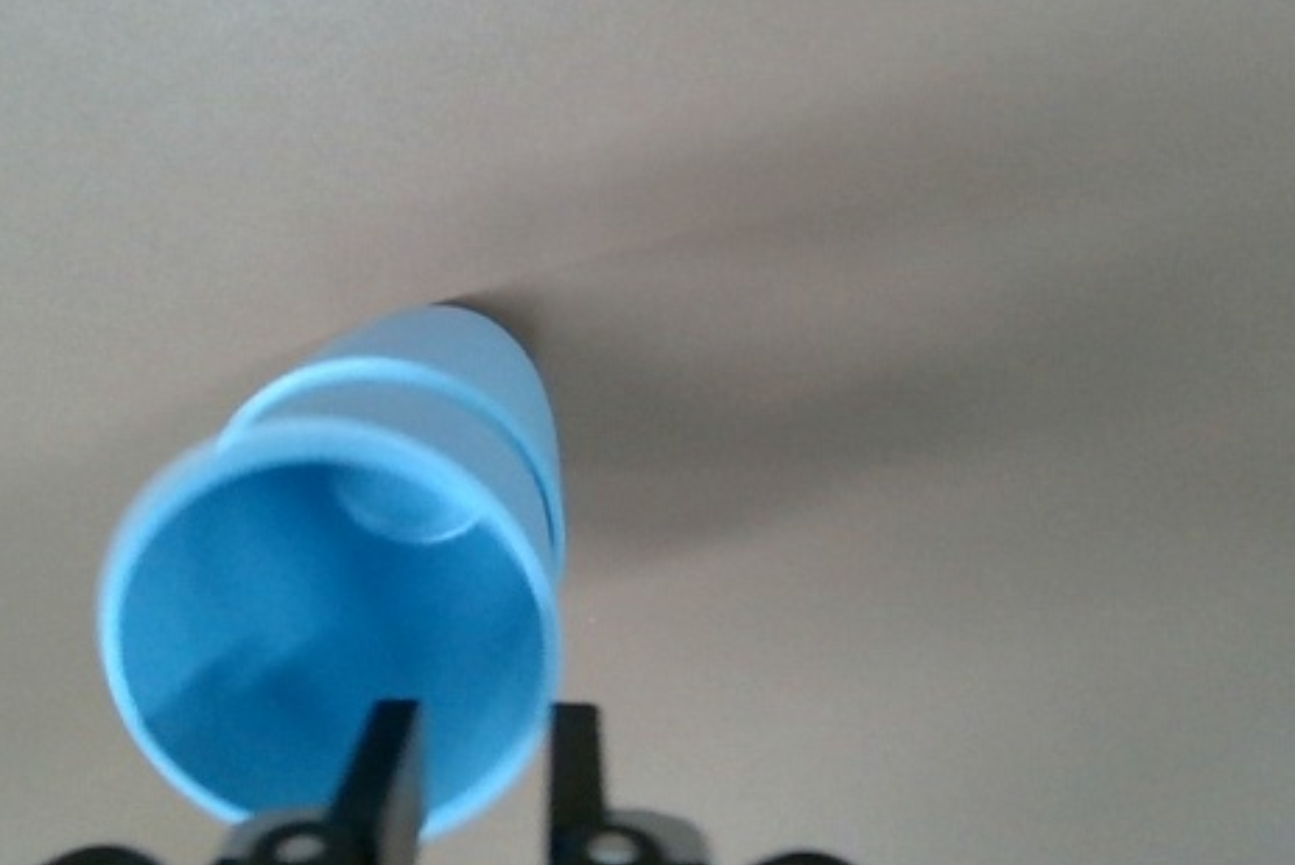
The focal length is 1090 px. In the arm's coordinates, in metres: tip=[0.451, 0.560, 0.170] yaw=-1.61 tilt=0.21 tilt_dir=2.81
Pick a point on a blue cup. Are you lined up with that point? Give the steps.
Blue cup: pixel (353, 552)
Where the gripper would land: (518, 617)
Gap right in the image ≈ -0.053 m
Gap up in the image ≈ -0.028 m, after correcting for the viewing angle (in raw pixels, the point is above the landing spot)
Image right, in the arm's axes = (cos(yaw), sin(yaw)) = (cos(-1.61), sin(-1.61)) = (-0.039, -0.999)
Image up, in the arm's axes = (-sin(yaw), cos(yaw)) = (0.999, -0.039)
Move = gap right × image right + gap up × image up = -0.053 × (-0.039, -0.999) + (-0.028) × (0.999, -0.039) = (-0.026, 0.054) m
Goal = tip + move = (0.451, 0.560) + (-0.026, 0.054) = (0.425, 0.614) m
Distance to move = √((-0.026)² + 0.054²) = 0.060 m
Lined up (within 0.02 m)? 0.060 ≥ 0.02, so no
